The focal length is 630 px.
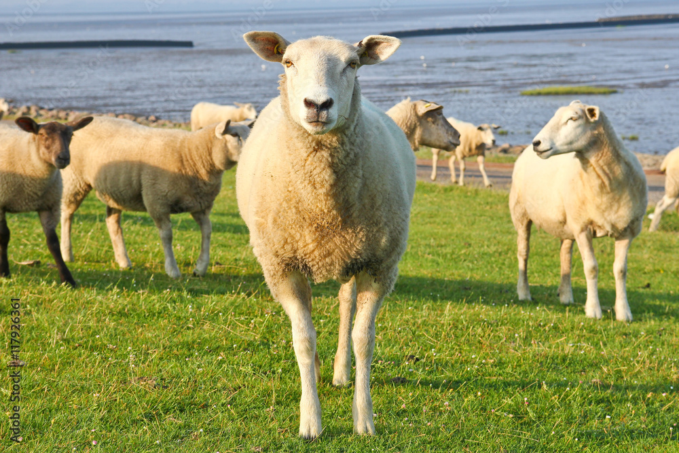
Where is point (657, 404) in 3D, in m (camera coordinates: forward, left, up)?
(4.32, -2.18, -1.22)

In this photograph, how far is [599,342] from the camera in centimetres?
567

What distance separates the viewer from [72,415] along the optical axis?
3.66 m

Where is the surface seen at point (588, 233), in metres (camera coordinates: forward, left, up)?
(7.16, -2.83, -0.08)

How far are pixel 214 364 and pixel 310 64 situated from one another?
7.27ft

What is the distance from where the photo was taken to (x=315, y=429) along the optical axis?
367cm

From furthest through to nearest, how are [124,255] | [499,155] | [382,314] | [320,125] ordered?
1. [499,155]
2. [124,255]
3. [382,314]
4. [320,125]

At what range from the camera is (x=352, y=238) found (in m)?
3.66

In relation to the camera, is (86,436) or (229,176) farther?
(229,176)

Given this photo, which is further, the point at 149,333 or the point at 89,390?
the point at 149,333

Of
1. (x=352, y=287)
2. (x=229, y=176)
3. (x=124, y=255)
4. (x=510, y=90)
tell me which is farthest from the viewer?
(x=510, y=90)

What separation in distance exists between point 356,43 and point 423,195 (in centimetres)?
1273

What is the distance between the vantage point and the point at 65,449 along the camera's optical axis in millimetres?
3326

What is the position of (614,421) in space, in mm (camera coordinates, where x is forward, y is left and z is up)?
(4066, -1777, -1258)

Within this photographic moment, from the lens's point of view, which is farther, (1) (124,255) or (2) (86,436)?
(1) (124,255)

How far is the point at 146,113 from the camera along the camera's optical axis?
122 feet

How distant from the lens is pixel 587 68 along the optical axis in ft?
202

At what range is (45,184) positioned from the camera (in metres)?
6.30

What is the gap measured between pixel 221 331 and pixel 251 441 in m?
1.58

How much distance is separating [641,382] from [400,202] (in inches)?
96.8

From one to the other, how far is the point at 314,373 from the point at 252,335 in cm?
122

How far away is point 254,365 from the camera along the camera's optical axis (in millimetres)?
4469

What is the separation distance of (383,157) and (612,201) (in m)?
3.98
